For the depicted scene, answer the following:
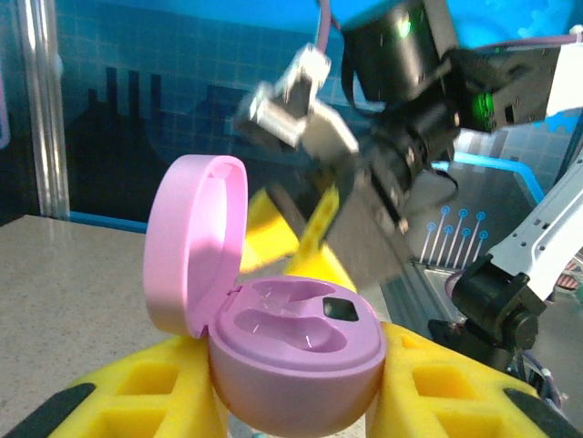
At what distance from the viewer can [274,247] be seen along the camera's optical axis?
290 mm

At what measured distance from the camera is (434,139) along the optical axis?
0.861ft

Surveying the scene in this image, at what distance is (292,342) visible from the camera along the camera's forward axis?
0.244 feet

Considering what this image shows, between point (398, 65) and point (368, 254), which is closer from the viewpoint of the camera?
point (368, 254)

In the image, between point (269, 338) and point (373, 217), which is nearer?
point (269, 338)

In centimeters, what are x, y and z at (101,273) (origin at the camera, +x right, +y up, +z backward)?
(-29.8, -8.6, -55.2)

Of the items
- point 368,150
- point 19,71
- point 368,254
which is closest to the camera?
point 368,254

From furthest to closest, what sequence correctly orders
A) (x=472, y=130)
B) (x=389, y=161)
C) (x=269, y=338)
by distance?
(x=472, y=130) > (x=389, y=161) > (x=269, y=338)

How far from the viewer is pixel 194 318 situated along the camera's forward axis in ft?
0.252

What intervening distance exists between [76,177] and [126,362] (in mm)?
800

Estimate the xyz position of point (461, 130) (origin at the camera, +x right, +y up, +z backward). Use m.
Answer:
(0.135, 0.070, -0.280)

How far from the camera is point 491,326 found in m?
0.384

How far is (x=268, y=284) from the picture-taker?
96mm

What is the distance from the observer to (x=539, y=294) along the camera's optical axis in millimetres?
384

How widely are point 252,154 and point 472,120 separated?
1.587 feet

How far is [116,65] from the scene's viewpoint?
2.156 ft

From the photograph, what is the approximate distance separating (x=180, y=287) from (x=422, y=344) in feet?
0.174

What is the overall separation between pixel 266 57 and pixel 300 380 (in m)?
0.659

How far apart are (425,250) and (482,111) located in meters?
0.525

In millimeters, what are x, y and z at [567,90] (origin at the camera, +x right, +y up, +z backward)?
(225, 104, -286)

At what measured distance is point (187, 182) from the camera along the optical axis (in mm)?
69

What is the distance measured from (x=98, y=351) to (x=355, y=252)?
36.5 cm
